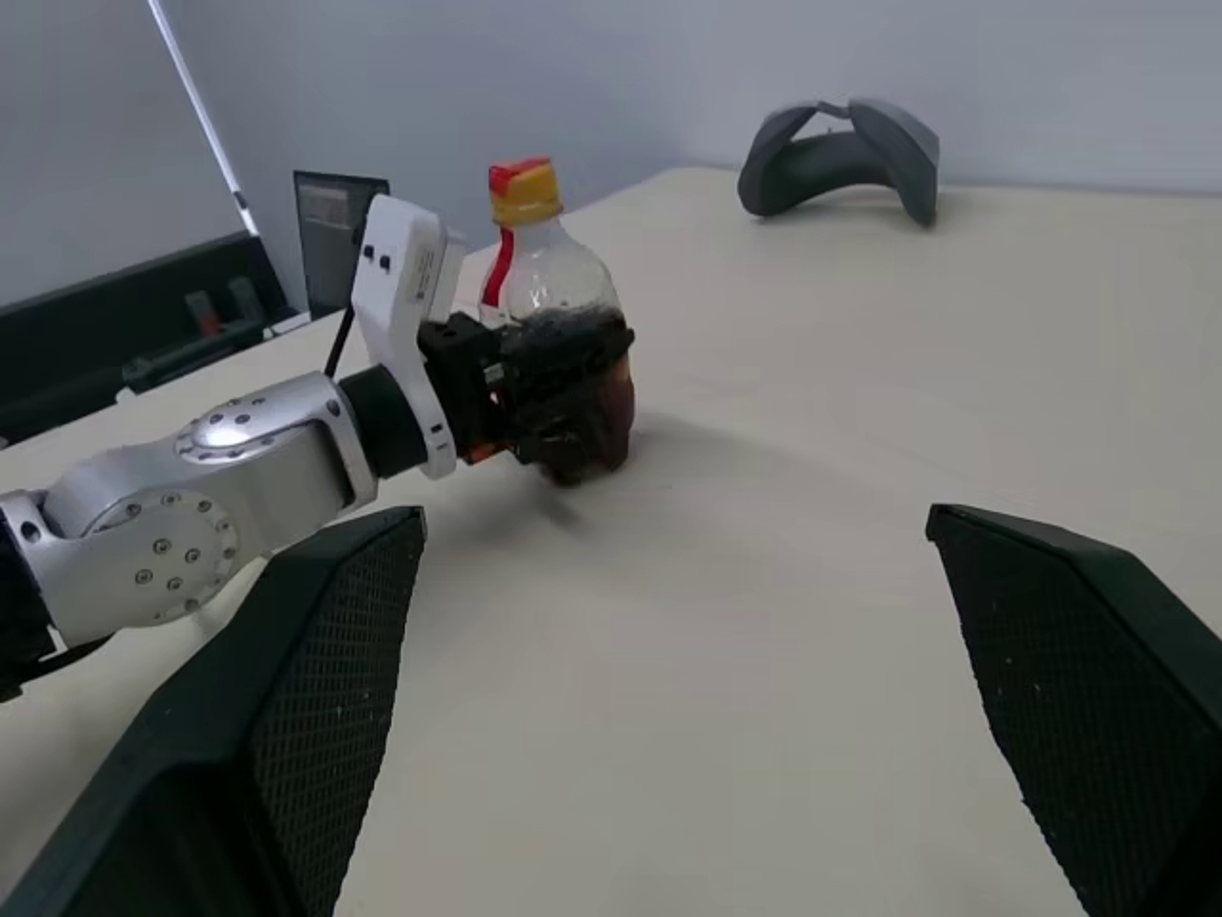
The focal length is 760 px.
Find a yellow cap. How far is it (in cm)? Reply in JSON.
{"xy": [524, 186], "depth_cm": 31.6}
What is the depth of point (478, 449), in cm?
34.4
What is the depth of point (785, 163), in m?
0.643
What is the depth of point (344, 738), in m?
0.072
